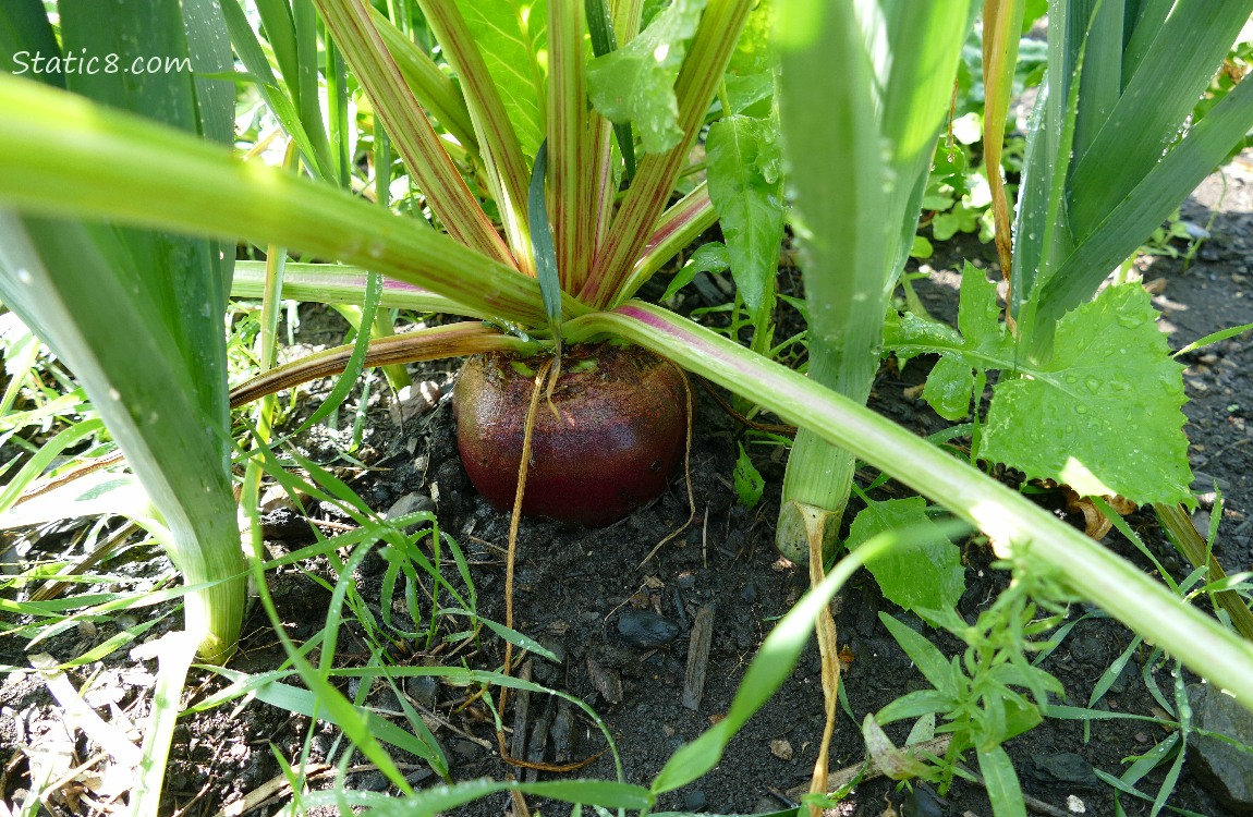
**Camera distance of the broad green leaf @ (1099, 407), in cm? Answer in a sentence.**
The broad green leaf @ (1099, 407) sits 36.6 cm from the camera.

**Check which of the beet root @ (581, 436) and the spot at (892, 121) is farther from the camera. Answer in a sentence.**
Between the beet root @ (581, 436) and the spot at (892, 121), the greater distance from the camera belongs to the beet root @ (581, 436).

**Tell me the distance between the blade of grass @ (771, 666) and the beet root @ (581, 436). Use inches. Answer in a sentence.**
The estimated distance from the beet root @ (581, 436) to the blade of grass @ (771, 666) is 7.2 in.

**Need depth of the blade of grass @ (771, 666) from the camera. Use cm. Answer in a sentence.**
Relative to the camera, the blade of grass @ (771, 666) sits at a depth of 24.9 cm.

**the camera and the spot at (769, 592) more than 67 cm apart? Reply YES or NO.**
NO

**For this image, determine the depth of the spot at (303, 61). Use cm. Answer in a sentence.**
The depth of the spot at (303, 61) is 36.0 cm.

